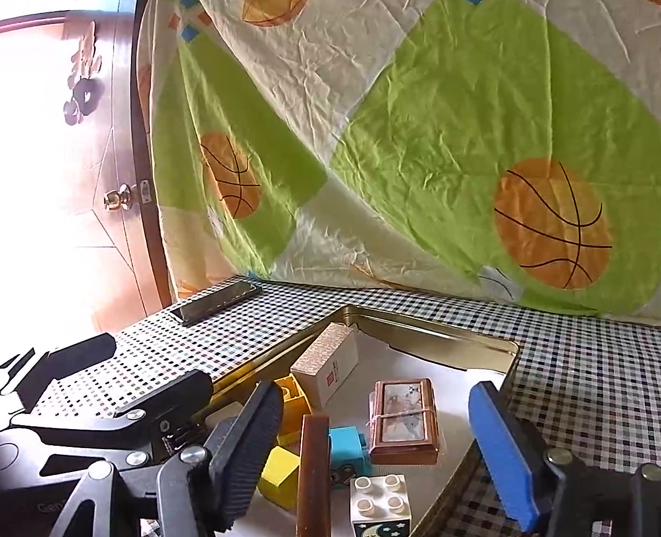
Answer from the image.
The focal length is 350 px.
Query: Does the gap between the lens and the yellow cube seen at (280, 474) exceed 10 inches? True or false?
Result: False
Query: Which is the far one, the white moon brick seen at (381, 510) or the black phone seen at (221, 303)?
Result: The black phone lies farther out.
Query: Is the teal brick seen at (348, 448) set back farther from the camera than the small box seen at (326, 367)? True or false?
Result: False
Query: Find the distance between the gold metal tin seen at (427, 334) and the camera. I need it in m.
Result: The depth is 0.331 metres.
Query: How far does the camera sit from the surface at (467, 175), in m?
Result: About 0.384 metres from the camera.
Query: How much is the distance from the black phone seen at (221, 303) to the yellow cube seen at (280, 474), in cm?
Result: Around 39.9 centimetres.
